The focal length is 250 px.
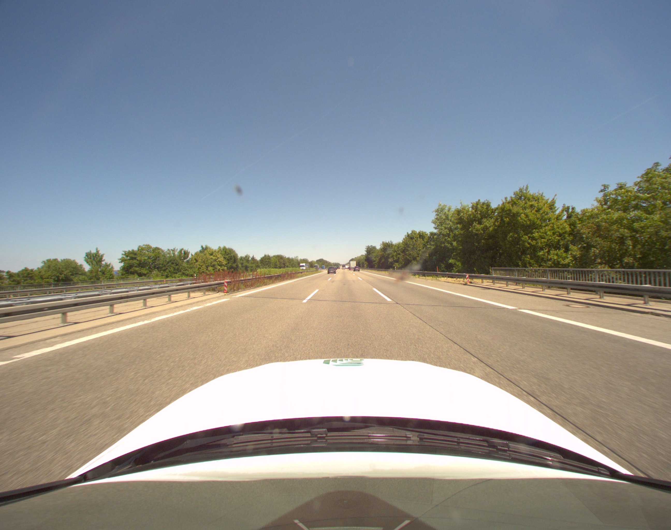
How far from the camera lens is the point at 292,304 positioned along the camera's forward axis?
386 inches

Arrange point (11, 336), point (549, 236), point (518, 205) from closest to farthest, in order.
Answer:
point (11, 336) → point (549, 236) → point (518, 205)

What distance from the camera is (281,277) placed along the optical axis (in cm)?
2760

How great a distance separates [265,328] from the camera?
6167 mm

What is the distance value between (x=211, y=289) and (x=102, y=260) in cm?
3233

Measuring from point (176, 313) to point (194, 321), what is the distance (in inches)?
79.4

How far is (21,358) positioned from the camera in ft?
14.0

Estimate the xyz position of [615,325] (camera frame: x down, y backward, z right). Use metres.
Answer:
(1.43, -5.90, 6.46)

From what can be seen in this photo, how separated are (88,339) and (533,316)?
35.7 feet

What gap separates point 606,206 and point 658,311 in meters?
11.7

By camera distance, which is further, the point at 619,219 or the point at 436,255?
the point at 436,255

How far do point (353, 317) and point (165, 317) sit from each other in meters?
5.65

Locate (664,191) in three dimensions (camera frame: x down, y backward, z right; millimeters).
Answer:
(-3461, -12261, 15814)

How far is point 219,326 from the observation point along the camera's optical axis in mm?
6399

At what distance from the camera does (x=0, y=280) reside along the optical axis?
49.8 meters

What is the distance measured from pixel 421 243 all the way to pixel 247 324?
162ft

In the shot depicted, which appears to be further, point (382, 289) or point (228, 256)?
point (228, 256)

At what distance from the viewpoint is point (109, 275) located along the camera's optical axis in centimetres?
3407

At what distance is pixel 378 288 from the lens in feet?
53.7

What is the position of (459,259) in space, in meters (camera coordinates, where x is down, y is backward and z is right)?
(-0.51, -30.69, 14.53)

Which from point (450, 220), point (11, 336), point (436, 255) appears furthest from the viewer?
point (436, 255)

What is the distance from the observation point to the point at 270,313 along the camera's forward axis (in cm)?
813

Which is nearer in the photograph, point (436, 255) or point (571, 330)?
point (571, 330)
